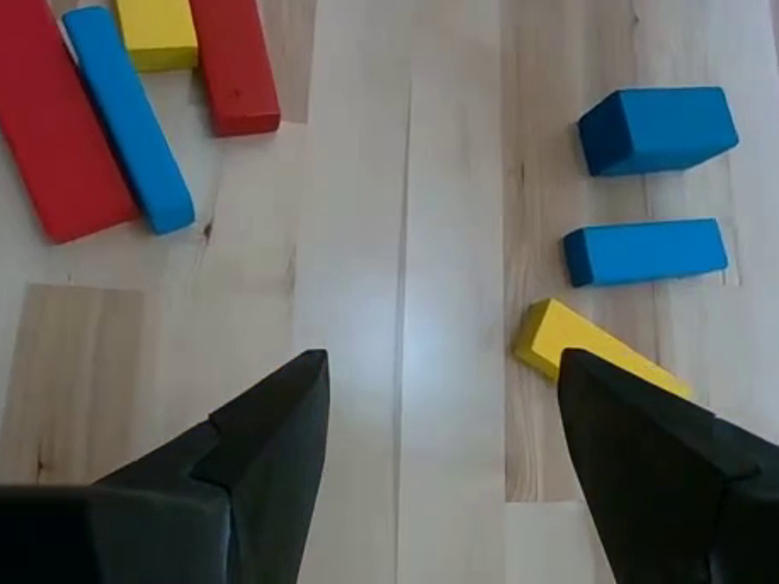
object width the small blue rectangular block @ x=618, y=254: 2.5 centimeters
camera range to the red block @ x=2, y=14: 18.4 centimeters
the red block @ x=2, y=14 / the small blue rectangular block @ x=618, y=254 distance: 24.6 centimeters
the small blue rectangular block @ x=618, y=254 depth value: 23.5 centimeters
